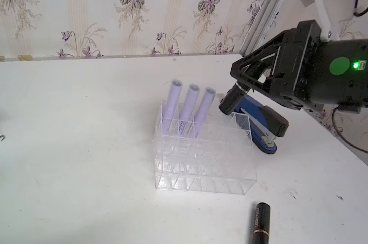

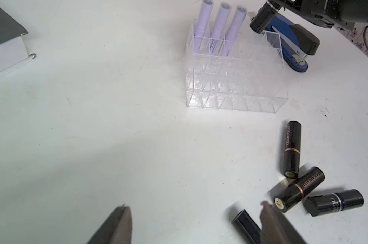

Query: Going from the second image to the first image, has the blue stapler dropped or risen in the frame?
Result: dropped
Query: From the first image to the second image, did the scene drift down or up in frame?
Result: up
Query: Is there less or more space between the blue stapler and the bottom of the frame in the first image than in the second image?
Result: less
